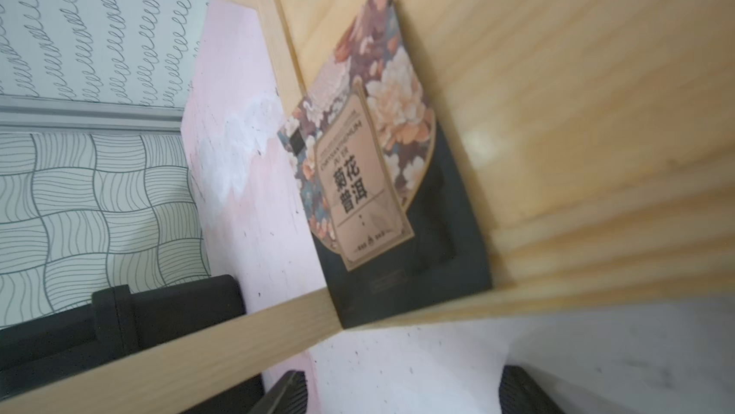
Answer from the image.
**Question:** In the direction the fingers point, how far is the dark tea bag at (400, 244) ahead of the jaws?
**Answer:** 1.4 cm along the approach axis.

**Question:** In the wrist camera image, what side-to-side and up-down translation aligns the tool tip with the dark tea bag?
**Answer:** Roughly 0.1 cm left and 4.1 cm up.

